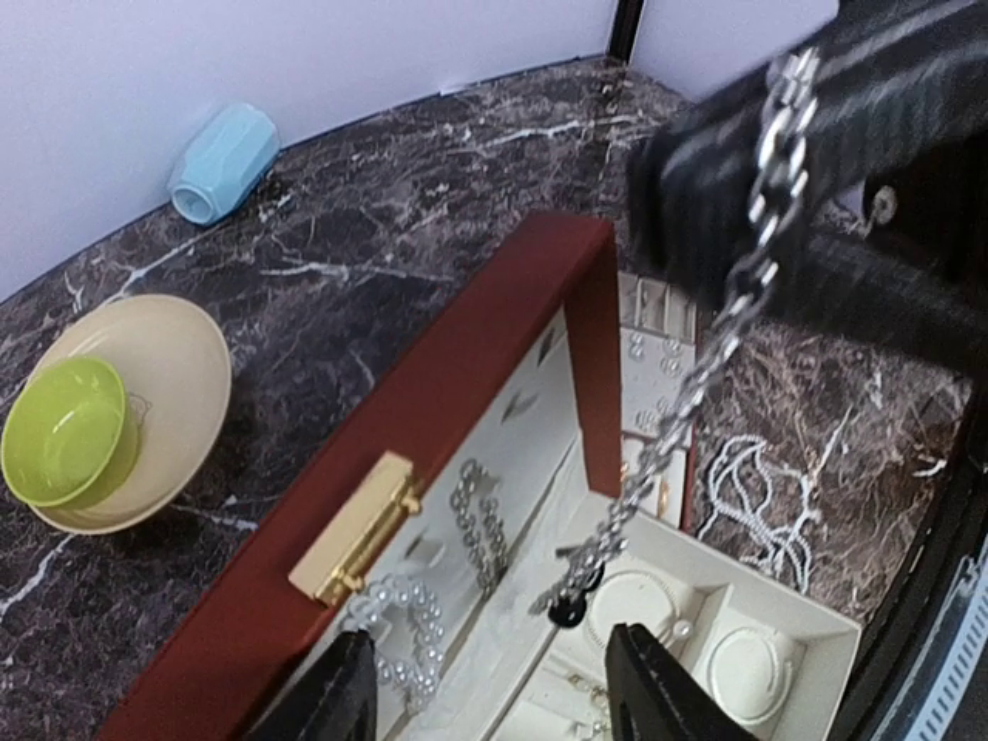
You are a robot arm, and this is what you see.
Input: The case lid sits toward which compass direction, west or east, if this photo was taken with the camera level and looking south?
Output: East
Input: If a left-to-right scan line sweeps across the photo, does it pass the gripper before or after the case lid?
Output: After
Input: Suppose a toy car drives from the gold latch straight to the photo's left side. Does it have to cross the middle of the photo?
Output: No
